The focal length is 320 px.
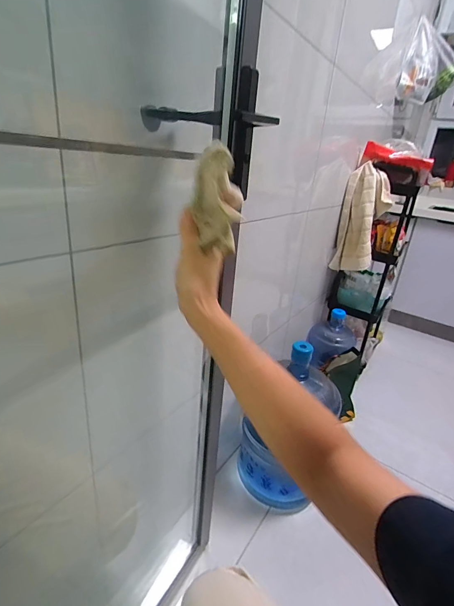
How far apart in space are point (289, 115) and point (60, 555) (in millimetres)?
1580

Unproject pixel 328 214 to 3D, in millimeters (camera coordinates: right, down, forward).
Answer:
(429, -374, 1326)

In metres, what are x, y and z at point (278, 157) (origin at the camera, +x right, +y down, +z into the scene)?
(0.240, -0.669, 1.442)

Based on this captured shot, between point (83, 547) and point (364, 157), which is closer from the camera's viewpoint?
point (83, 547)

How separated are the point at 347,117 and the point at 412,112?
1.269 meters

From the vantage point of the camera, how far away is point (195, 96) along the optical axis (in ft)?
1.464

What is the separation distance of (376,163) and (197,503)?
124.7cm

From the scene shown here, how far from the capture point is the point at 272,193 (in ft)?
5.078

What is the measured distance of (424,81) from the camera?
142.4 centimetres

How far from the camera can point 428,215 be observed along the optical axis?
68.00 inches

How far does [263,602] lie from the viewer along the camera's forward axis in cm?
55.7

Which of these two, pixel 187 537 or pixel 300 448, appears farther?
pixel 187 537

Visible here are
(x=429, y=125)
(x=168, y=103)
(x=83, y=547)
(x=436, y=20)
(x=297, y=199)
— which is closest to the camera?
(x=168, y=103)

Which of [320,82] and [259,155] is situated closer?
[320,82]

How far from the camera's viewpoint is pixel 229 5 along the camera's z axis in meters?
0.392

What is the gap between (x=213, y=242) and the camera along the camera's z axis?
0.330m

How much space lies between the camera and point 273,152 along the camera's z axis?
4.756 feet

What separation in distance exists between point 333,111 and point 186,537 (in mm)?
1451

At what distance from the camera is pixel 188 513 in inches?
32.63

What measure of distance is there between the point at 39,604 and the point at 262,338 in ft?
3.680

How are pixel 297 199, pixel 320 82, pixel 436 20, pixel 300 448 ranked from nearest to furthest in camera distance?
pixel 300 448 → pixel 320 82 → pixel 297 199 → pixel 436 20

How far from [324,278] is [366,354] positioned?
1.400 feet

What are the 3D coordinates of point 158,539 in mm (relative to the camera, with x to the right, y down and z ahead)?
(-161, 564, 802)
